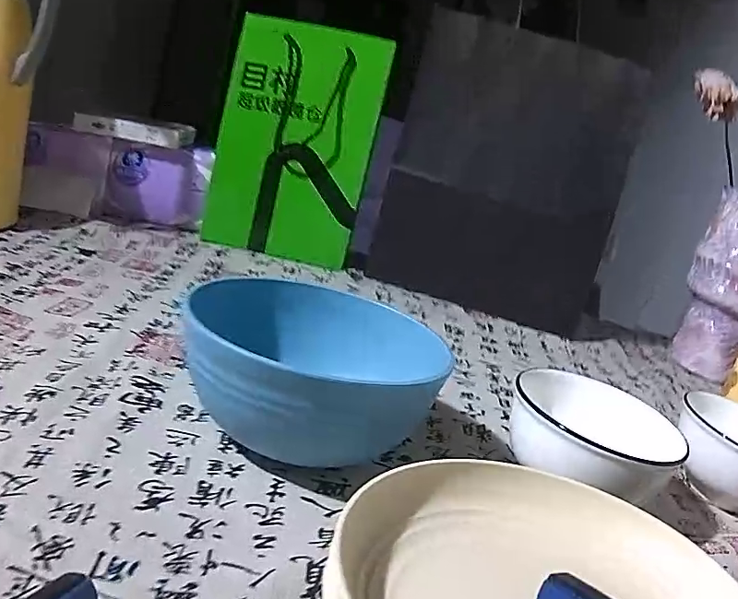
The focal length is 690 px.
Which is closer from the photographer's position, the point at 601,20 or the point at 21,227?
the point at 21,227

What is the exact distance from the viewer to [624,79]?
28.25 inches

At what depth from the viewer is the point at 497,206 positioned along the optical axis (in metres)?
0.772

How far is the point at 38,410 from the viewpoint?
348 mm

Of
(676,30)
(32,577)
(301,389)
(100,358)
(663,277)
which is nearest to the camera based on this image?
(32,577)

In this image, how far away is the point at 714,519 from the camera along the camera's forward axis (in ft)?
1.435

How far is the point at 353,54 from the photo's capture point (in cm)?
75.3

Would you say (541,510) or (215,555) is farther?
(541,510)

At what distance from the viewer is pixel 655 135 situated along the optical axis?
205.5 cm

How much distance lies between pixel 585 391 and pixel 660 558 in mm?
166

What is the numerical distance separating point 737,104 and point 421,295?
19.93 inches

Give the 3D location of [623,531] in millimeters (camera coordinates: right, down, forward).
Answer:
(131, 113, 319)

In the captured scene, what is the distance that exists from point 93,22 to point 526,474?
117.85 inches

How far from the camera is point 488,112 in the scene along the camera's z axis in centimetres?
75.8

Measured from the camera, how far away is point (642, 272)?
6.401ft

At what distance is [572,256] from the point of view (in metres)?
0.768

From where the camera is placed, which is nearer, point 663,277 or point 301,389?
point 301,389

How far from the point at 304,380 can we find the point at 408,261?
1.666ft

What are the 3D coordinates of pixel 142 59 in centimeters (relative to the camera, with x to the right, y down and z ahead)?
(-113.1, -127.6, 328.6)

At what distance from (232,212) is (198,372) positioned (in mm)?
484

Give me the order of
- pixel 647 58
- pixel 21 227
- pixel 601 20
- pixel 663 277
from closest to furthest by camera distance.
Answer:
pixel 21 227
pixel 663 277
pixel 647 58
pixel 601 20

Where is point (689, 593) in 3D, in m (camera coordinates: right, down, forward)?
(0.159, 0.135, 0.286)

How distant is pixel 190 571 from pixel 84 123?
26.09 inches
